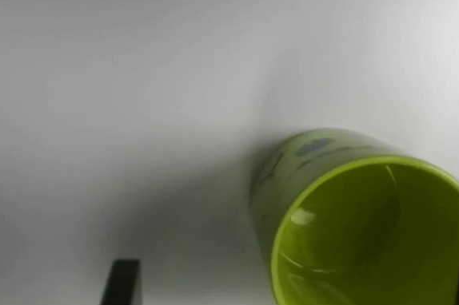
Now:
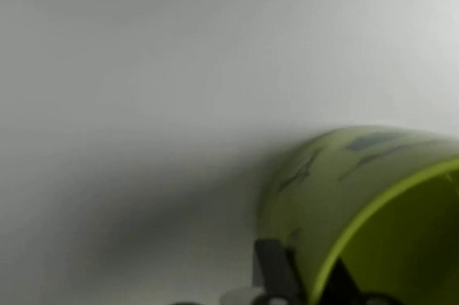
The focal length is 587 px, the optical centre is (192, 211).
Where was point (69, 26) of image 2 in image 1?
[110, 73]
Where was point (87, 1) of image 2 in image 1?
[123, 56]
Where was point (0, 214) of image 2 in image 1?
[58, 203]
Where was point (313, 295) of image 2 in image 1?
on the gripper
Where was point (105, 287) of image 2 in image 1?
[132, 257]
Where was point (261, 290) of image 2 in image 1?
on the gripper
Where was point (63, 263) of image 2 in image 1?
[102, 239]
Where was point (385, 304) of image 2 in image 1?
on the gripper
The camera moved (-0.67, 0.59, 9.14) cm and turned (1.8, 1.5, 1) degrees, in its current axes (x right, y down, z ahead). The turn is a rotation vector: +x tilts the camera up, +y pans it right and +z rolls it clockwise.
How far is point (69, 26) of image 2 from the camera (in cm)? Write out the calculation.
Match in image 1: (110, 73)
Lens distortion: small
With the camera's turn undone = (110, 73) rotated by (-1.8, -1.5, -1) degrees = (93, 93)
Disparity in y = 93 − 26 = 67 px
Pixels from centre = 93 − 211 = -118 px
Depth = (focal length × move down − pixels from centre × move ahead) / disparity = (587 × 0.59 − (-118) × 9.14) / 67 = (346.33 − (-1078.52)) / 67 = 1424.85 / 67 = 21.3 cm
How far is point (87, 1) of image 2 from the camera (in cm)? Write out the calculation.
Match in image 1: (123, 56)
Lens distortion: small
With the camera's turn undone = (123, 56) rotated by (-1.8, -1.5, -1) degrees = (105, 76)
Disparity in y = 76 − 1 = 75 px
Pixels from centre = 76 − 211 = -135 px
Depth = (focal length × move down − pixels from centre × move ahead) / disparity = (587 × 0.59 − (-135) × 9.14) / 75 = (346.33 − (-1233.9)) / 75 = 1580.23 / 75 = 21.1 cm
